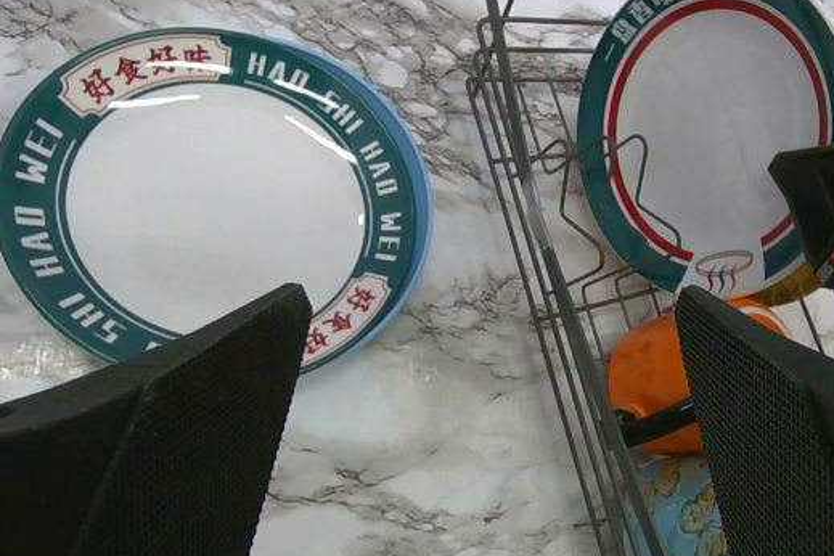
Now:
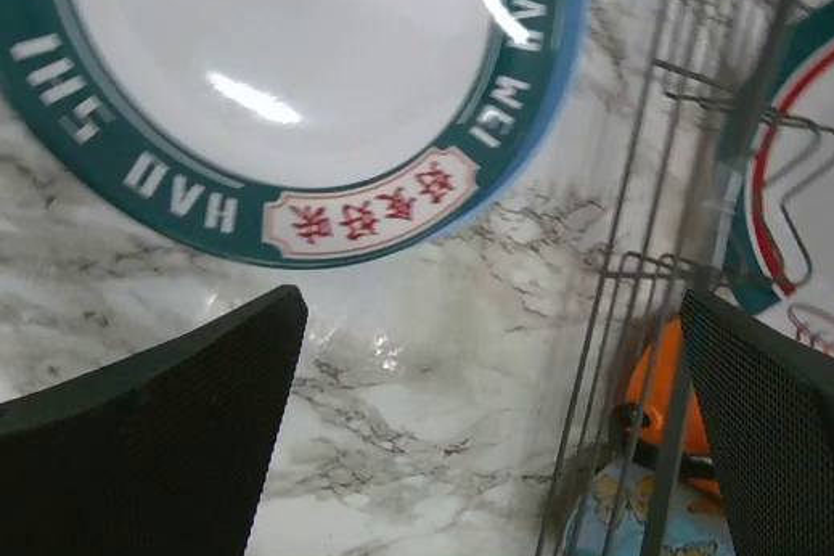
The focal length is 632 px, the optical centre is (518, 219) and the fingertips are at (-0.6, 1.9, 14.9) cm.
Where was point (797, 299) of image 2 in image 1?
[697, 258]
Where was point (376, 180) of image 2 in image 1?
[319, 313]
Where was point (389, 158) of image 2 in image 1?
[324, 297]
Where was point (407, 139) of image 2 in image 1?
[331, 283]
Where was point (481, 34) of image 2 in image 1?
[358, 198]
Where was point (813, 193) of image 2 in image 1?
[648, 184]
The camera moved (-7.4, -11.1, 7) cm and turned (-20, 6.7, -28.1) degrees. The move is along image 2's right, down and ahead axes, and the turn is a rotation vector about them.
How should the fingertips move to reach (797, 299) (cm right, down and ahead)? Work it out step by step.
Same point in image 1: (697, 258)
Lens distortion: small
Without the rotation = (697, 258) rotated by (20, -6.7, 28.1) degrees = (638, 106)
Parallax in y = 106 - 299 = -193 px
Pixels from centre = 106 - 219 = -113 px
Depth = (focal length · move down - pixels from centre · move ahead) / parallax = (632 · (-11.1) - (-113) · 7) / (-193) = (-7015.2 - (-791)) / (-193) = -6224.2 / (-193) = 32.2 cm
Right of the camera = (x - centre x) · depth / focal length = (797 - 518) · 32.2 / 632 = 14.2 cm
Down from the camera = (y - centre y) · depth / focal length = (299 - 219) · 32.2 / 632 = 4.1 cm
Offset = (right, down, depth) - fingertips = (14.2, 4.1, 32.2) - (-0.6, 1.9, 14.9) = (14.8, 2.2, 17.3) cm
Between the fingers? no
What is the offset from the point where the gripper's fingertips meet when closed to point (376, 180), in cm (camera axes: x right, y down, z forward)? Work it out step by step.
Same point in image 1: (319, 313)
Lens distortion: small
Without the rotation = (319, 313) rotated by (20, -6.7, 28.1) degrees = (260, -37)
Parallax in y = -37 - 180 = -217 px
Pixels from centre = -37 - 219 = -256 px
Depth = (focal length · move down - pixels from centre · move ahead) / parallax = (632 · (-11.1) - (-256) · 7) / (-217) = (-7015.2 - (-1792)) / (-217) = -5223.2 / (-217) = 24.1 cm
Right of the camera = (x - centre x) · depth / focal length = (376 - 518) · 24.1 / 632 = -5.4 cm
Down from the camera = (y - centre y) · depth / focal length = (180 - 219) · 24.1 / 632 = -1.5 cm
Offset = (right, down, depth) - fingertips = (-5.4, -1.5, 24.1) - (-0.6, 1.9, 14.9) = (-4.8, -3.4, 9.2) cm
Between the fingers? no
